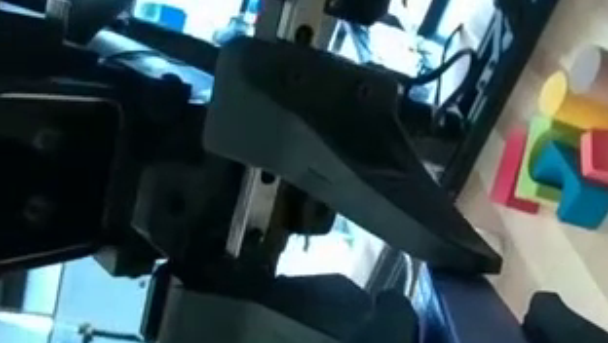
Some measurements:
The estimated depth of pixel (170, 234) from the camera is 18.6 cm.
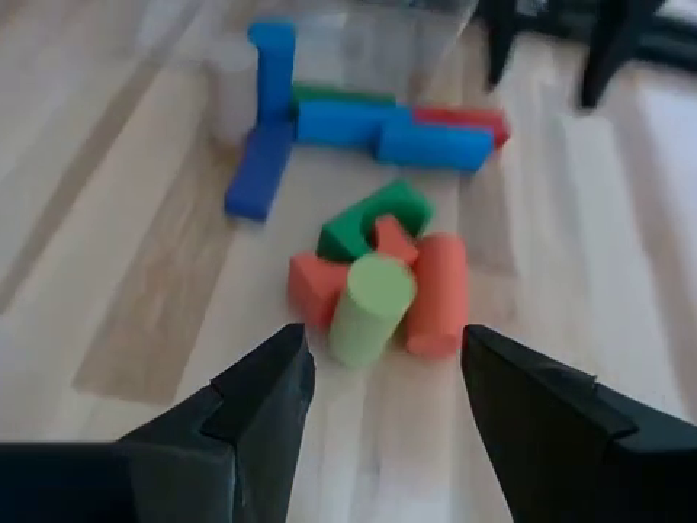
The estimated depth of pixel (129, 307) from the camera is 23.4 cm.
